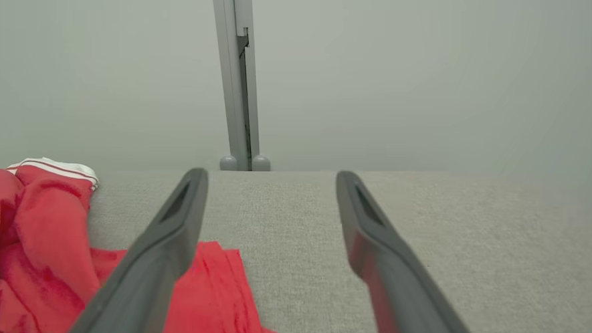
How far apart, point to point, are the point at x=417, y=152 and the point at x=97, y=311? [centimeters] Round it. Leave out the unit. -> 69
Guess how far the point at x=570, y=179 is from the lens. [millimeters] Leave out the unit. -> 705
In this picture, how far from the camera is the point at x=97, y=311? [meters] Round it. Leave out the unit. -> 0.06
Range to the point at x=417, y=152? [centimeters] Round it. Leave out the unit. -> 68
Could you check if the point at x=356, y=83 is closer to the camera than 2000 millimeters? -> Yes.
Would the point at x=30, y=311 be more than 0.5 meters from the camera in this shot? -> No.
